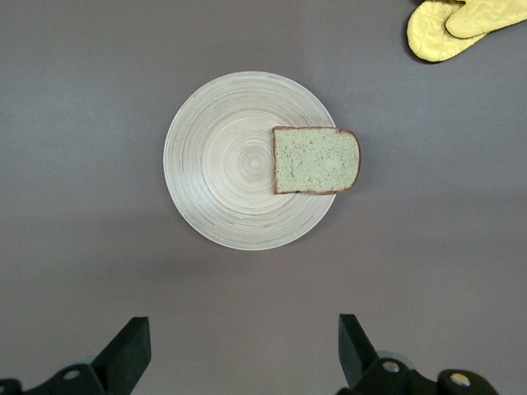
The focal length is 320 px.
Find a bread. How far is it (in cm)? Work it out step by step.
Pixel: (317, 160)
Opposite edges: (274, 160), (360, 160)
Size in the image = 360 − 274 = 86 px
Actual size ≈ 14.0 cm
Depth = focal length × actual size / size in the image = 320 × 14.0 / 86 = 52.1 cm
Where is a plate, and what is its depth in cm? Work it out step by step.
Pixel: (218, 143)
Opposite edges: (248, 71), (250, 249)
Size in the image = √((250 − 248)² + (249 − 71)²) = 178 px
Actual size ≈ 29.9 cm
Depth = focal length × actual size / size in the image = 320 × 29.9 / 178 = 53.8 cm
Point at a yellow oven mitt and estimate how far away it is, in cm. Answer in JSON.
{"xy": [480, 16], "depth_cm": 50.3}
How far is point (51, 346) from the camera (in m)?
0.63
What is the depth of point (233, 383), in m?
0.63
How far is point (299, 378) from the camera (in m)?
0.63
